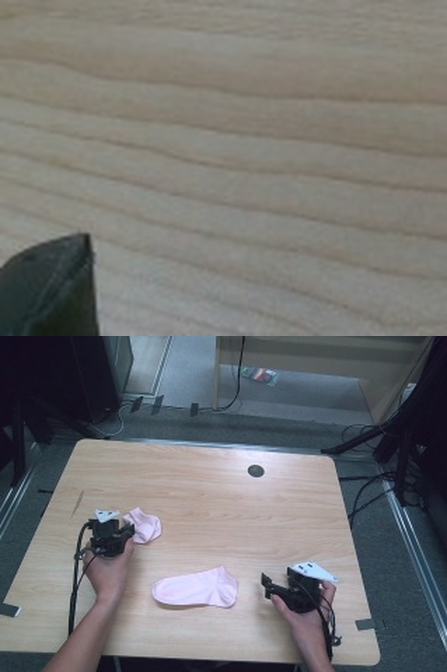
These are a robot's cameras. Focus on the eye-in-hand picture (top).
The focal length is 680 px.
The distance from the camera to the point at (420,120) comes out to 6 inches.
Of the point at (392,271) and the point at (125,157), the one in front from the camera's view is the point at (392,271).
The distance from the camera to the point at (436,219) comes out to 5 inches.
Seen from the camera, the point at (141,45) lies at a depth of 7 inches.
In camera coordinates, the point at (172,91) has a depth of 6 inches.
